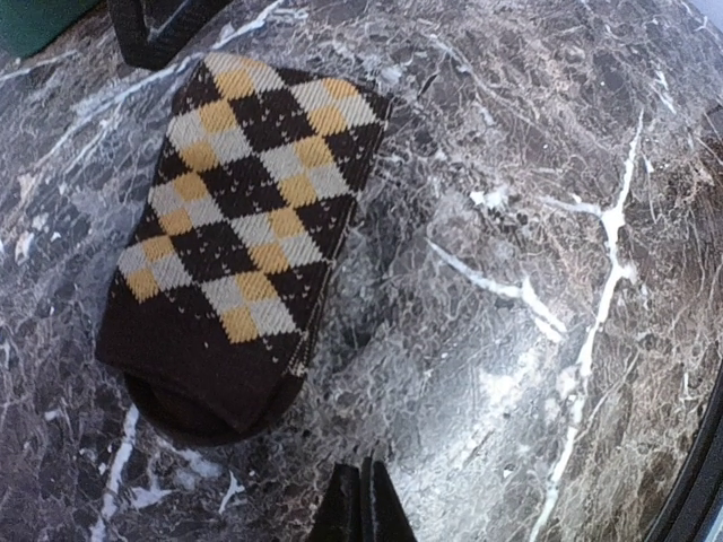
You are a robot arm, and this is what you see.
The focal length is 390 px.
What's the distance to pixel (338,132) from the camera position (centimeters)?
Estimated at 13.6 cm.
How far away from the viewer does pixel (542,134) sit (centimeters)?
It's roughly 17.2 cm from the lens.
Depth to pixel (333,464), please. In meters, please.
Around 0.130 m.
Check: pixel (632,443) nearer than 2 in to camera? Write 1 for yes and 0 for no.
0
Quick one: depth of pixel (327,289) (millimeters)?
It's about 139 mm away.
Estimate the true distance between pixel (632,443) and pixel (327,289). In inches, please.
Best guess: 6.2 in.
